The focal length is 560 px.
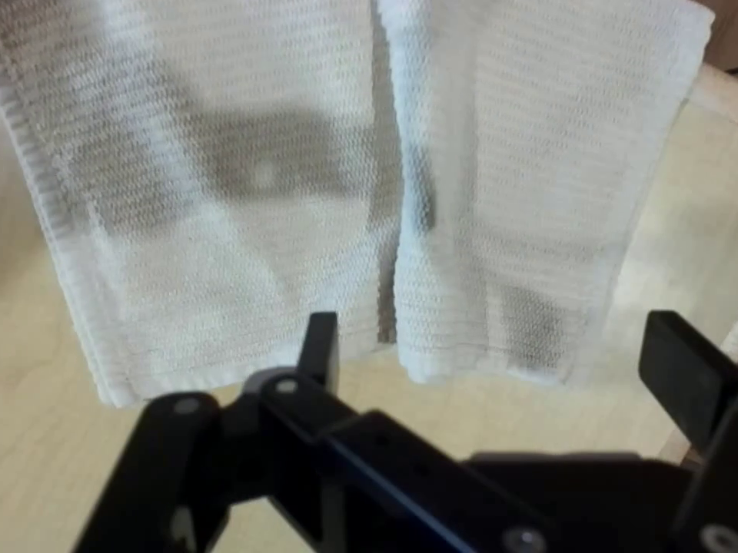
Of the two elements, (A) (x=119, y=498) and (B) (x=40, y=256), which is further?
(B) (x=40, y=256)

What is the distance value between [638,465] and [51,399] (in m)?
0.304

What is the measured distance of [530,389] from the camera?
1.022 ft

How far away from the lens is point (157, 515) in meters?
0.082

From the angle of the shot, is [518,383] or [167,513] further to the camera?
[518,383]

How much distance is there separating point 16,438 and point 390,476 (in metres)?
0.305

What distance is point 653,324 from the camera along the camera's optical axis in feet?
0.495

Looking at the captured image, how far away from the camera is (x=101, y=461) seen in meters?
0.315

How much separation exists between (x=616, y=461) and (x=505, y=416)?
22.5 centimetres

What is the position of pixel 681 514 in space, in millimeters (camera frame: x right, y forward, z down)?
(41, 72, 31)

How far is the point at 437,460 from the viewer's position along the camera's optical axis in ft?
0.283

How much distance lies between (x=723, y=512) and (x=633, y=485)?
0.057ft

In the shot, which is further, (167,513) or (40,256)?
(40,256)

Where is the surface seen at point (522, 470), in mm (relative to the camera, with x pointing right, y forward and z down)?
(25, 92, 32)

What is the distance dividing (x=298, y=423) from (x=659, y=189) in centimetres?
26.1

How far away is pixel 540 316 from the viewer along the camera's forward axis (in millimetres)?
292

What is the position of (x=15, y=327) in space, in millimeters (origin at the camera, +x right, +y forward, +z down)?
(-181, 296, 26)

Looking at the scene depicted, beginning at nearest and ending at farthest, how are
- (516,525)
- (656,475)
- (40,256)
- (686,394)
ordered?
(516,525) → (656,475) → (686,394) → (40,256)

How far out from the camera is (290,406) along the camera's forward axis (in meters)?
0.110

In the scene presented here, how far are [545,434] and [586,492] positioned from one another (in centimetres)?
24.6

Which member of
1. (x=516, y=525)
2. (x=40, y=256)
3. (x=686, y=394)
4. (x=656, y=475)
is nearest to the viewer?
(x=516, y=525)

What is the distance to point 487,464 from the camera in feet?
0.311

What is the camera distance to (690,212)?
11.66 inches
